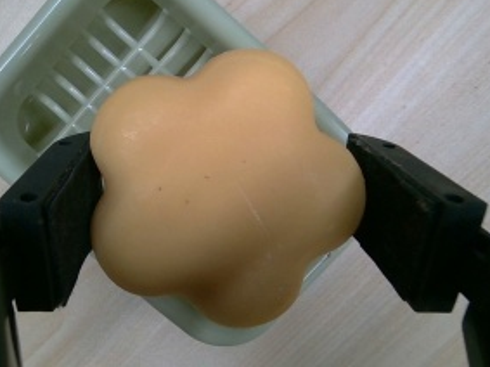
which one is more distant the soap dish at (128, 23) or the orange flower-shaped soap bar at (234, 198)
the soap dish
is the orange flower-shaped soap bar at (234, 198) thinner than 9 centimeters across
yes
